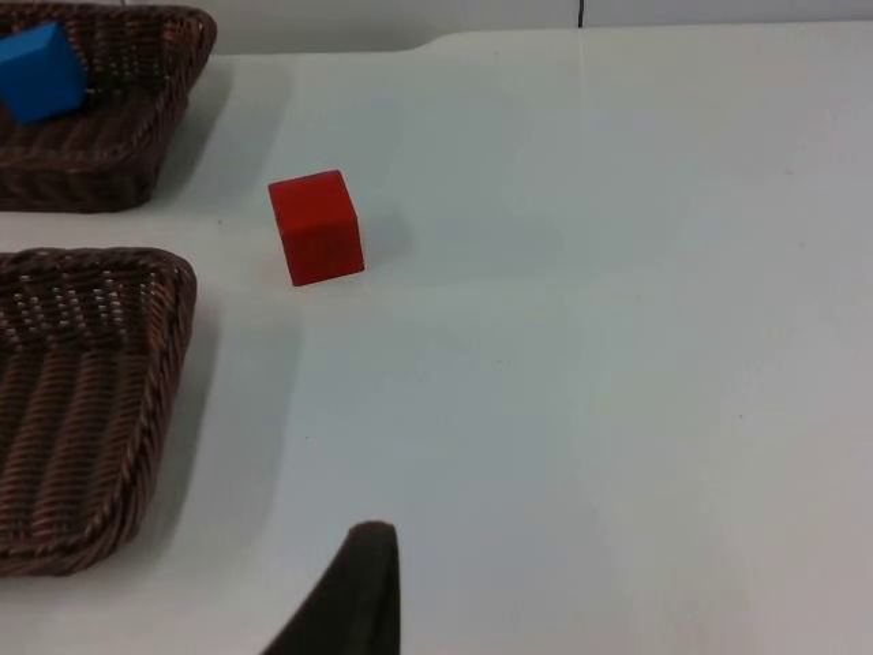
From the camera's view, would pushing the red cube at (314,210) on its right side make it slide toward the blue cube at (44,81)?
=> Yes.
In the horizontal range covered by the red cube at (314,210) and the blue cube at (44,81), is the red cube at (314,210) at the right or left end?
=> Right.
